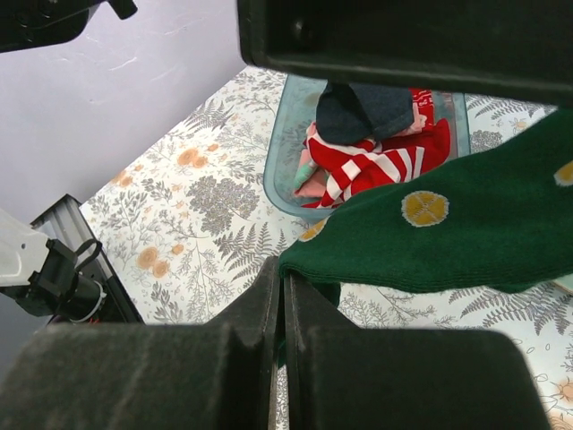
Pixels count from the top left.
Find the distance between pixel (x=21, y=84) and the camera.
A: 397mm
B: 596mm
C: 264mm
B
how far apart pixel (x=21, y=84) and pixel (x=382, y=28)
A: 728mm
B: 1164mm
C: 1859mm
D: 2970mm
A
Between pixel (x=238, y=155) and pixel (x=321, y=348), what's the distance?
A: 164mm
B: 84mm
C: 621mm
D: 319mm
C
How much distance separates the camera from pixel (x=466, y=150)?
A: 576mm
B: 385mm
B
